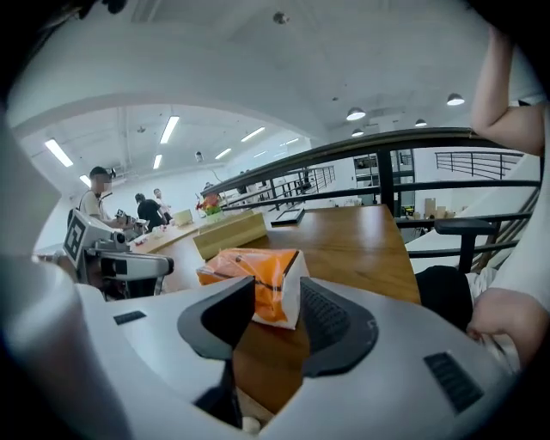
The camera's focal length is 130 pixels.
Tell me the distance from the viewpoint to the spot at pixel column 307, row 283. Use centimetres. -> 9.1
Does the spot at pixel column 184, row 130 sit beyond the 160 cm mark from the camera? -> yes
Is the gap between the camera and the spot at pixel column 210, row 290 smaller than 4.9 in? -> yes
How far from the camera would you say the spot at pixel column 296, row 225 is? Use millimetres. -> 467
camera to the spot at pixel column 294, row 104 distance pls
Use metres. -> 2.764
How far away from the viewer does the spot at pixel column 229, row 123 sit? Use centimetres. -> 371.4
